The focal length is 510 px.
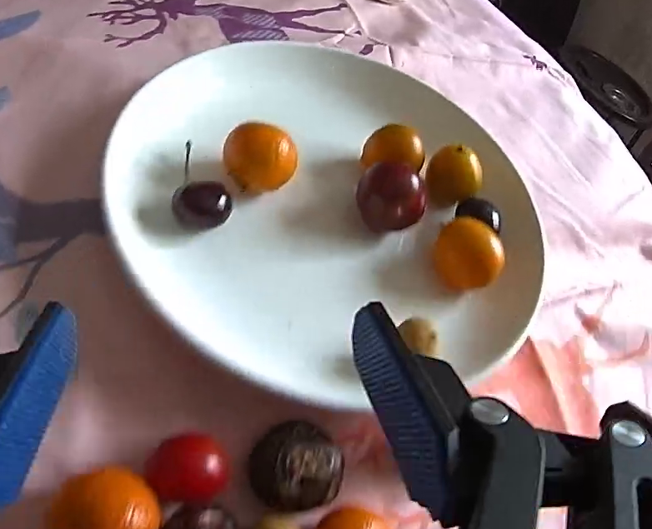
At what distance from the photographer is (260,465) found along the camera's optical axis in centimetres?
19.5

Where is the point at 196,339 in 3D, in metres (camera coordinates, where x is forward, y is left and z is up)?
(0.196, 0.050, -0.030)

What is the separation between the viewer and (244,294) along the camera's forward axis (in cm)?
24.7

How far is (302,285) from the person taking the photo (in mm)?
261

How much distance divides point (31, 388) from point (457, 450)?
78 millimetres

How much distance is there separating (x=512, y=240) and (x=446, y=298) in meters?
0.060

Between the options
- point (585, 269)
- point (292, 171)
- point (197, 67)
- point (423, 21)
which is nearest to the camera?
point (292, 171)

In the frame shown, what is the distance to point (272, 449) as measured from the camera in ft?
0.648

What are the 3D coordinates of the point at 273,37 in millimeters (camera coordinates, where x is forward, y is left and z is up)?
(388, 39, 184)

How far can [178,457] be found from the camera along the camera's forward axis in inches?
7.02

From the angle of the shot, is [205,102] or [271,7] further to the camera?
[271,7]

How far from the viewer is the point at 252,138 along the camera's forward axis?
258 millimetres

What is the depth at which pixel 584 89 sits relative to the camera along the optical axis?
1.210 meters

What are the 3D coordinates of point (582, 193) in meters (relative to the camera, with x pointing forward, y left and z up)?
(0.381, -0.213, 0.048)

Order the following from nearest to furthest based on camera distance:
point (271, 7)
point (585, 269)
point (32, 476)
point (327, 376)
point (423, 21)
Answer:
point (32, 476) < point (327, 376) < point (585, 269) < point (271, 7) < point (423, 21)

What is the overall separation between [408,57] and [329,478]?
1.142 feet

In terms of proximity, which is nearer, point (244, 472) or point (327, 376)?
point (244, 472)

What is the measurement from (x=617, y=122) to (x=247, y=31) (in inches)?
48.01

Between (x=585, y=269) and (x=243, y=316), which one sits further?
(x=585, y=269)

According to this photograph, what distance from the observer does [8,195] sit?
239 millimetres

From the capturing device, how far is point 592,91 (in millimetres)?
1207

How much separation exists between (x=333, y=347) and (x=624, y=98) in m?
1.423

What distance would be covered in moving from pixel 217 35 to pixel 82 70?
0.381 ft
